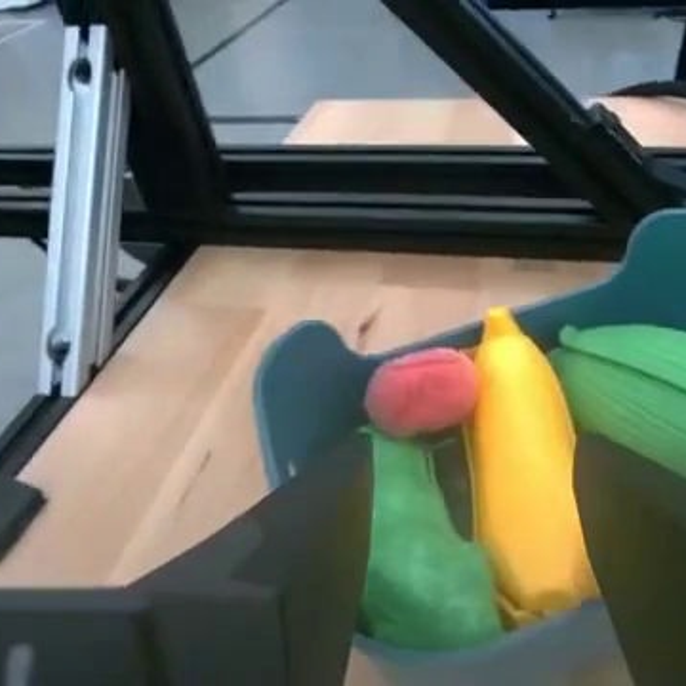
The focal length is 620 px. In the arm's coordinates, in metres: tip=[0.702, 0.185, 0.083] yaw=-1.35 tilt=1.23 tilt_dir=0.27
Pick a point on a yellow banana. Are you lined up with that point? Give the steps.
Yellow banana: pixel (524, 467)
Going straight down, the gripper lands at: (492, 571)
Gap right in the picture ≈ 0.010 m
Gap up in the picture ≈ 0.027 m
Picture right, in the arm's axes = (cos(yaw), sin(yaw)) = (cos(-1.35), sin(-1.35)) = (0.219, -0.976)
Picture up, in the arm's axes = (-sin(yaw), cos(yaw)) = (0.976, 0.219)
Move = gap right × picture right + gap up × picture up = 0.010 × (0.219, -0.976) + 0.027 × (0.976, 0.219) = (0.029, -0.004) m
Target = tip + move = (0.702, 0.185) + (0.029, -0.004) = (0.731, 0.181) m
Length of the move = √(0.029² + (-0.004)²) = 0.029 m
Lined up (within 0.02 m)? 0.029 ≥ 0.02, so no
